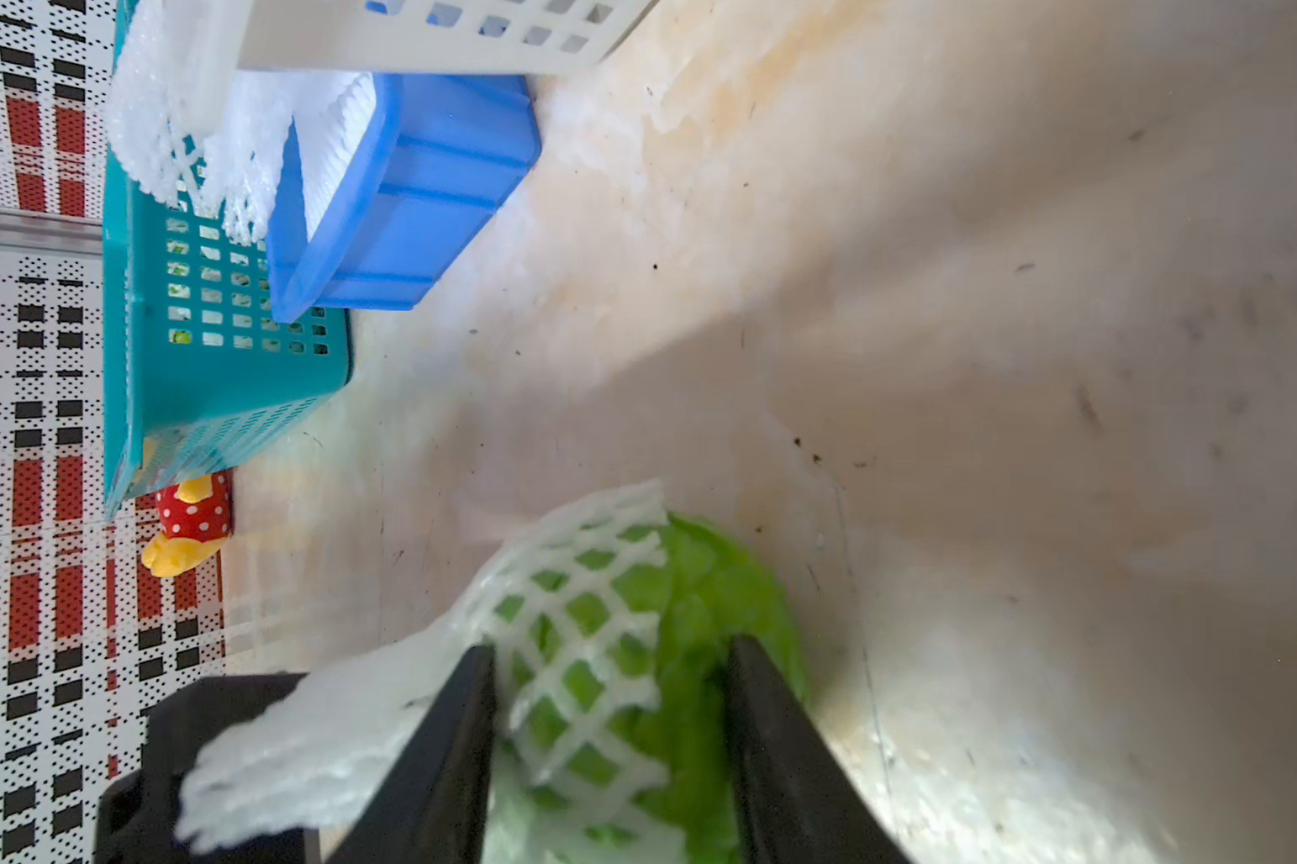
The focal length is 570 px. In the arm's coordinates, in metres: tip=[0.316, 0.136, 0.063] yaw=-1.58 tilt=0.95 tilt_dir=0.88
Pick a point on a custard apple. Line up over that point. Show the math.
Custard apple: at (723, 601)
Going straight down, the gripper lands at: (602, 685)
Offset right in the picture ≈ 0.011 m
Offset up in the picture ≈ 0.011 m
Picture right, in the arm's axes = (cos(yaw), sin(yaw)) = (cos(-1.58), sin(-1.58)) = (-0.009, -1.000)
Picture up, in the arm's axes = (-sin(yaw), cos(yaw)) = (1.000, -0.009)
Move = offset right × picture right + offset up × picture up = 0.011 × (-0.009, -1.000) + 0.011 × (1.000, -0.009) = (0.011, -0.011) m
New position = tip + move = (0.316, 0.136) + (0.011, -0.011) = (0.327, 0.125) m
Length of the move = √(0.011² + (-0.011)²) = 0.016 m
Lined up before moving (within 0.02 m)? 0.016 < 0.02, so yes
